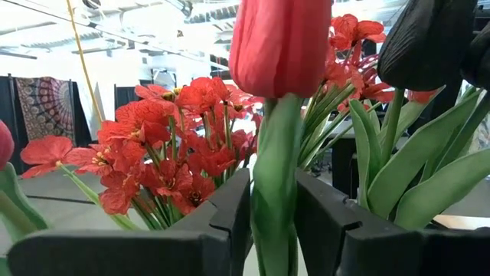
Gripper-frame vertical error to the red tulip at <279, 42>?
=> 0.058 metres up
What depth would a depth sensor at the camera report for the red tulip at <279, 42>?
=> About 0.075 metres
